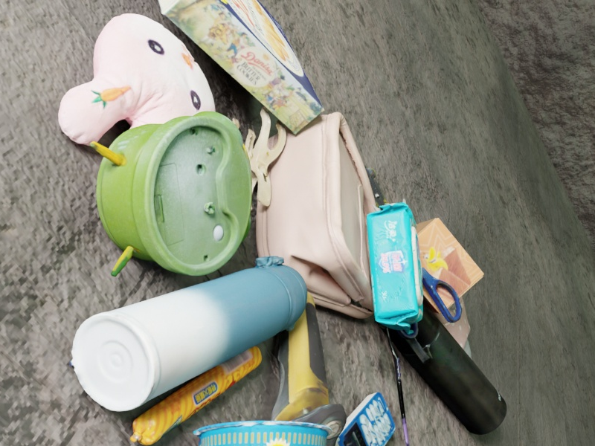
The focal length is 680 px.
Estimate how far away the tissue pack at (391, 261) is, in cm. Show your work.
Opposite edges: (394, 202), (406, 336)
Physical span across the line of sight ≈ 14.3 cm
Apparent span = √((406 − 394)² + (336 − 202)²) = 135 px
Distance from the camera = focal length × physical span / apparent span = 680 × 14.3 / 135 = 72.0 cm
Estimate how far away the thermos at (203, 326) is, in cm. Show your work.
Opposite edges: (78, 381), (297, 272)
Physical span across the line of sight ≈ 18.7 cm
Apparent span = √((297 − 78)² + (381 − 272)²) = 245 px
Distance from the camera = focal length × physical span / apparent span = 680 × 18.7 / 245 = 51.9 cm
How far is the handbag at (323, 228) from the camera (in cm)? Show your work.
Opposite edges: (335, 112), (328, 308)
Physical span across the line of sight ≈ 22.0 cm
Apparent span = √((335 − 328)² + (308 − 112)²) = 196 px
Distance from the camera = focal length × physical span / apparent span = 680 × 22.0 / 196 = 76.3 cm
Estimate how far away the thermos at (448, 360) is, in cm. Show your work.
Opposite edges: (418, 322), (500, 424)
Physical span across the line of sight ≈ 17.0 cm
Apparent span = √((500 − 418)² + (424 − 322)²) = 131 px
Distance from the camera = focal length × physical span / apparent span = 680 × 17.0 / 131 = 88.2 cm
